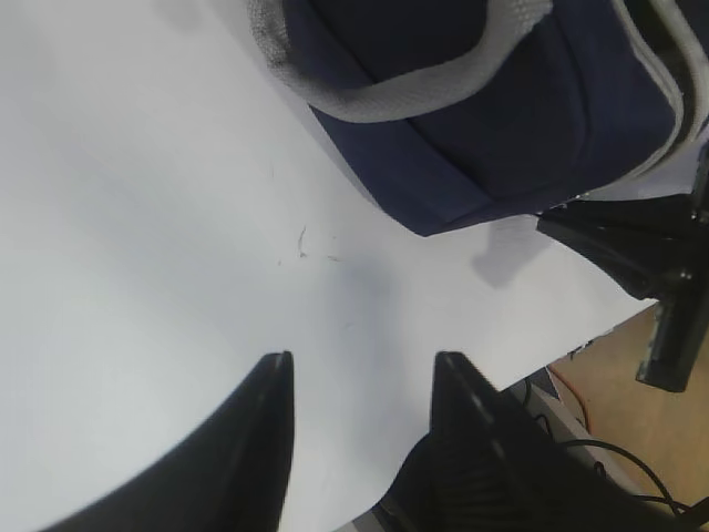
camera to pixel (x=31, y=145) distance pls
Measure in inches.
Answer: About 9.4 in
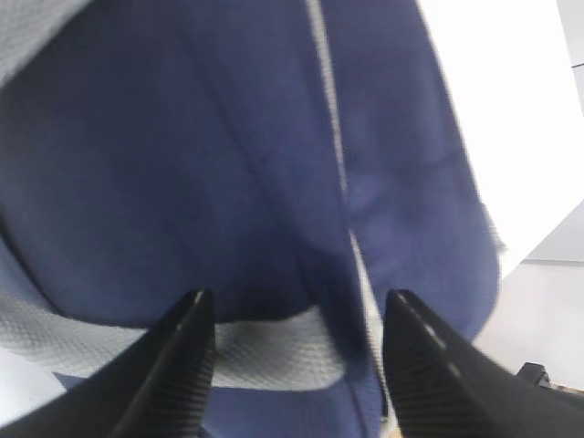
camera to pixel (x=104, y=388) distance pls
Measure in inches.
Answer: About 2.9 in
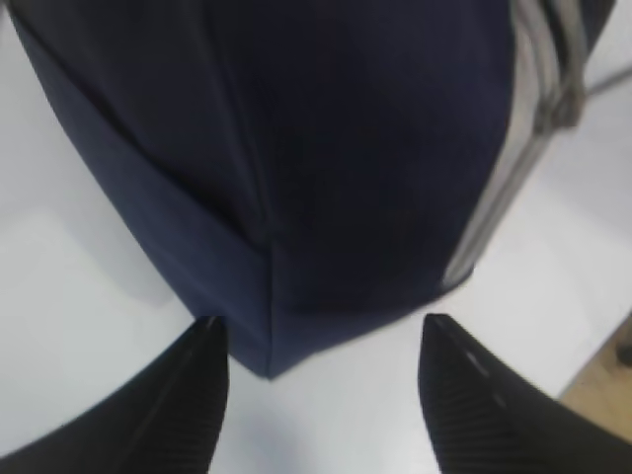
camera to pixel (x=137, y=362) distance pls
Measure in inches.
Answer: About 7.5 in
